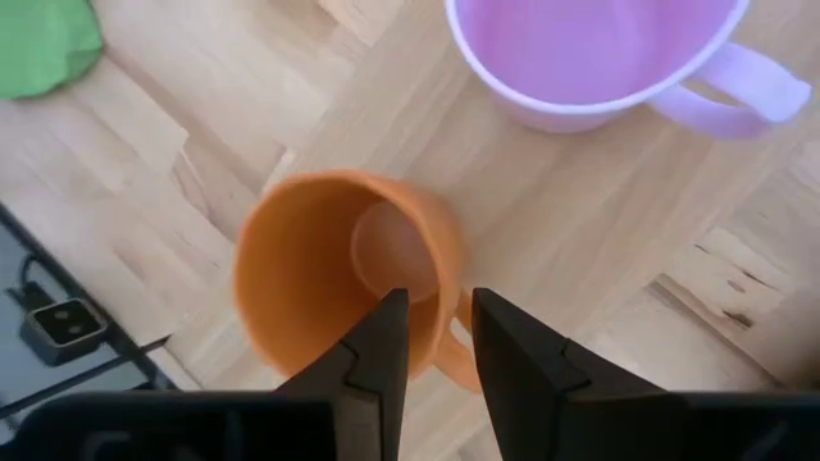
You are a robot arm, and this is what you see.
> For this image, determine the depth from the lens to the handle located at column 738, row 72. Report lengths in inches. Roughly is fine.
5 inches, roughly.
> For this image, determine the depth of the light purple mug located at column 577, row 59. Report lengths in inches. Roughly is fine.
8 inches, roughly.
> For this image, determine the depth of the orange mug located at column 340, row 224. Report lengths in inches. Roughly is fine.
9 inches, roughly.
